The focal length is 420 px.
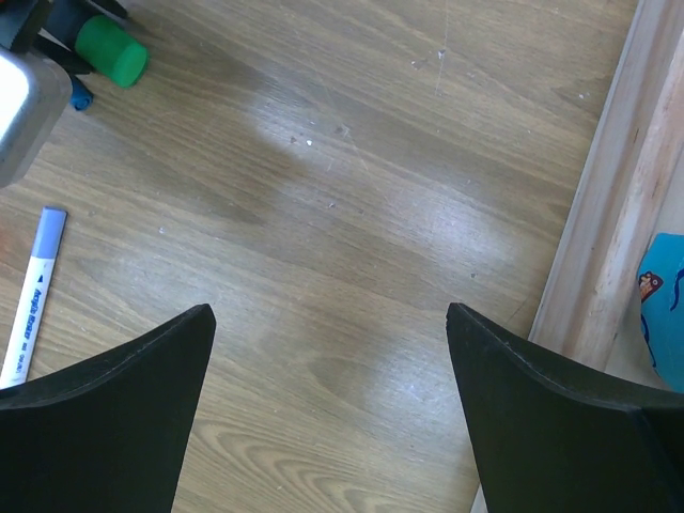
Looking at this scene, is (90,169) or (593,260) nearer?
(593,260)

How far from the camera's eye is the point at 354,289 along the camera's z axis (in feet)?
0.813

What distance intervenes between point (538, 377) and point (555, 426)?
0.011m

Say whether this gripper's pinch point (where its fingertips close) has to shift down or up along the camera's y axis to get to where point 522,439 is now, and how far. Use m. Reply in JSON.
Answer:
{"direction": "down", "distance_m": 0.017}

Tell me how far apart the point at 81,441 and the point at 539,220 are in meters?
0.232

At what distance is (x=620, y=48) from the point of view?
8.84 inches

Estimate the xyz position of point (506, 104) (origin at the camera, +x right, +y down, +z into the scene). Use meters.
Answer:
(0.090, -0.086, 0.231)

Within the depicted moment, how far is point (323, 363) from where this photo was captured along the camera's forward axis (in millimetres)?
254

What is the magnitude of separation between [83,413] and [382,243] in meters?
0.185

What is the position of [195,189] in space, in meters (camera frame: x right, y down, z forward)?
(-0.089, -0.041, 0.248)

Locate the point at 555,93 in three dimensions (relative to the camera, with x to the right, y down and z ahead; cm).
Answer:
(11.6, -9.1, 22.9)

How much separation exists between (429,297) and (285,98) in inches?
5.56

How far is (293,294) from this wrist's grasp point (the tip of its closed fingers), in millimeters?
104

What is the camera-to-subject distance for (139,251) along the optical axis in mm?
255

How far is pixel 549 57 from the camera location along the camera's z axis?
8.95 inches

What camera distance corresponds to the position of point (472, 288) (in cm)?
24.3

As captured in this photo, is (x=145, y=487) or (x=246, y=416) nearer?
(x=145, y=487)

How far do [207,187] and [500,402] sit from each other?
20.5 centimetres

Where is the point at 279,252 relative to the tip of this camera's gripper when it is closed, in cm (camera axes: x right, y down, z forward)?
(-3.3, -2.3, 10.0)

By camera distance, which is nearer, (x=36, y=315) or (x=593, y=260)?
(x=593, y=260)

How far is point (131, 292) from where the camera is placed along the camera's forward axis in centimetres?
25.7

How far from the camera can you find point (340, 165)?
241 millimetres

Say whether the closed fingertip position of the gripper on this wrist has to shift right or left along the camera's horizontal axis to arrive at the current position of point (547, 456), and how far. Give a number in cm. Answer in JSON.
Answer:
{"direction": "right", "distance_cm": 4.2}

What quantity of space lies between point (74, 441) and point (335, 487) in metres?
0.221

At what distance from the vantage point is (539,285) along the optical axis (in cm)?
24.0

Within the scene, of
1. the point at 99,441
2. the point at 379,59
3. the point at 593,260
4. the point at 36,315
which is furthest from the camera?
the point at 36,315

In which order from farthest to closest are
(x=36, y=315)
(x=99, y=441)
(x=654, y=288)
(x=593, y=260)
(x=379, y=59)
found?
(x=36, y=315) > (x=379, y=59) > (x=593, y=260) > (x=654, y=288) > (x=99, y=441)
